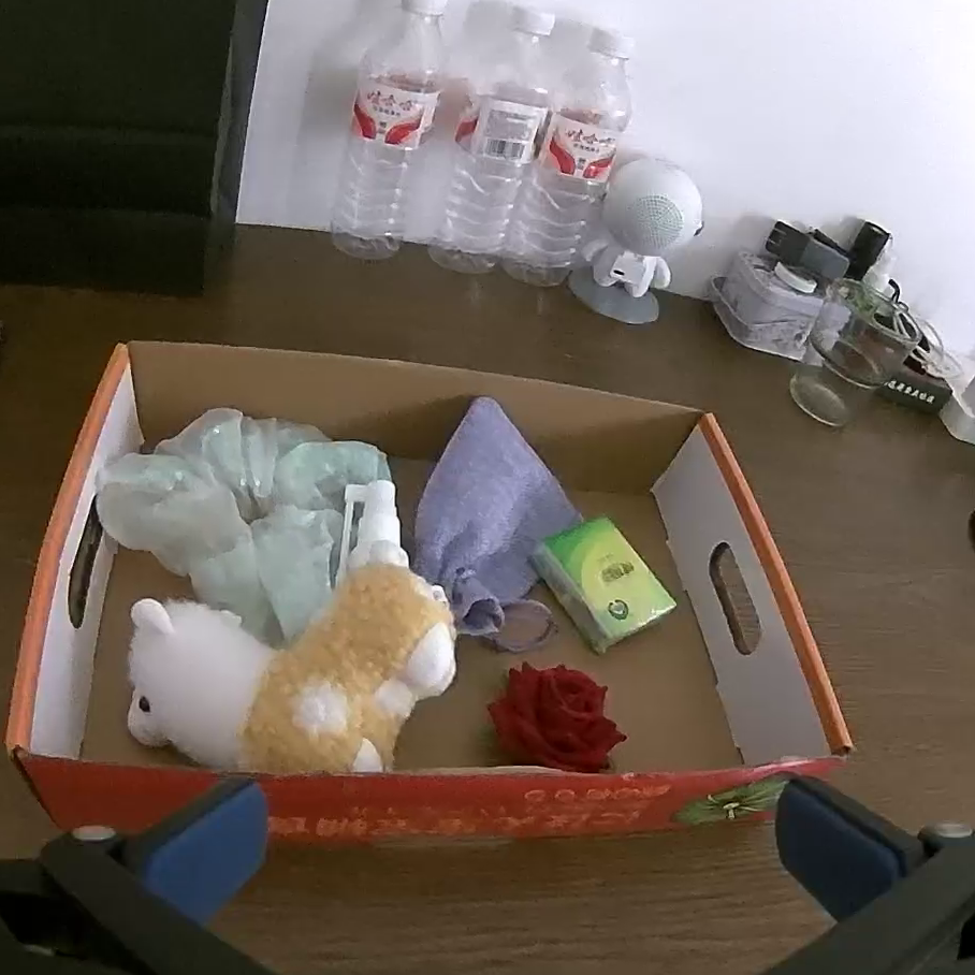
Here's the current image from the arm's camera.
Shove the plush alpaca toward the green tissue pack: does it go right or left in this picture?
Right
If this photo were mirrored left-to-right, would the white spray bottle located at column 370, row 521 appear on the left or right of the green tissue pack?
Right
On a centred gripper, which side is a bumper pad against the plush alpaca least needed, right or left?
Right
